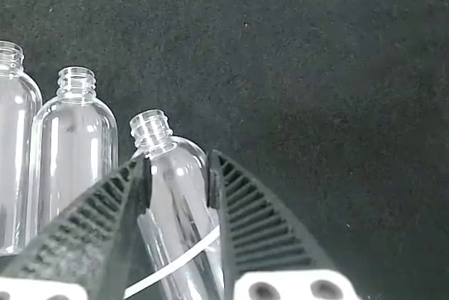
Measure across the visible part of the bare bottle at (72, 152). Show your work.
True span ≈ 4.0 cm
Edges: (32, 151), (117, 155)
Apparent span = √((117 - 32)² + (155 - 151)²) = 85 px
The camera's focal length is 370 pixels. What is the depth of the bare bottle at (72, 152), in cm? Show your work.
Distance = focal length · true span / apparent span = 370 · 4.0 / 85 = 17.4 cm
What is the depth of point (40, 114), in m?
0.184
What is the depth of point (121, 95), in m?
0.206
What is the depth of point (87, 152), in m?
0.169
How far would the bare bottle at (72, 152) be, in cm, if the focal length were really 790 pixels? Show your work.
Distance = focal length · true span / apparent span = 790 · 4.0 / 85 = 37.2 cm
